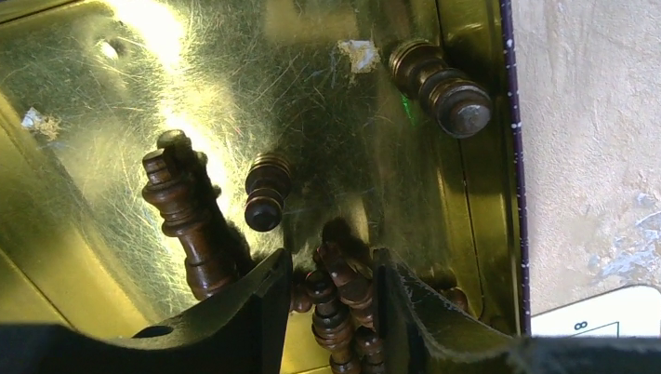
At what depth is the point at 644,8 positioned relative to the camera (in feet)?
0.406

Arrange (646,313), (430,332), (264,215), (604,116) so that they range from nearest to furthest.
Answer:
(430,332), (264,215), (604,116), (646,313)

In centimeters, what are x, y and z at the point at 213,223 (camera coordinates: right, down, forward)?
(-4.1, 1.3, 14.2)

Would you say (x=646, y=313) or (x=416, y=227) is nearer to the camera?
(x=416, y=227)

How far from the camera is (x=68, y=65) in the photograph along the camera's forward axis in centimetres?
12.2

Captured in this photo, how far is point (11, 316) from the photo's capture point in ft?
0.484

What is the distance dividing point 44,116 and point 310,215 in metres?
0.090

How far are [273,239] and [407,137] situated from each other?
0.209 feet

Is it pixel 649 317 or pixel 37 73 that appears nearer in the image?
pixel 37 73

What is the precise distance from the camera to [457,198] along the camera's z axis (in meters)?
0.149

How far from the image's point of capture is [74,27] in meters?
0.117

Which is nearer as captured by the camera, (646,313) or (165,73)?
(165,73)

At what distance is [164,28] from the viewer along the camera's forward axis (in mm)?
119

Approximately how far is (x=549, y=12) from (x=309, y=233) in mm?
113

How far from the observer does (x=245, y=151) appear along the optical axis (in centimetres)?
13.8

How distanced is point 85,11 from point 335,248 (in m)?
0.105

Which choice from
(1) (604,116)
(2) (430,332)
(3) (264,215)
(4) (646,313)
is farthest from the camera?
(4) (646,313)

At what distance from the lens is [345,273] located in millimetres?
141

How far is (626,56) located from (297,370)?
7.32 inches

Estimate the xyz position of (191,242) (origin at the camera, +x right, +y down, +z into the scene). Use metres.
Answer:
(-0.046, 0.019, 0.137)

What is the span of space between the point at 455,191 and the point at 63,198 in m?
0.139

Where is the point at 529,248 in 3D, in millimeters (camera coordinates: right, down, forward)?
(86, 27, 166)

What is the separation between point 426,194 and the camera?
148 mm
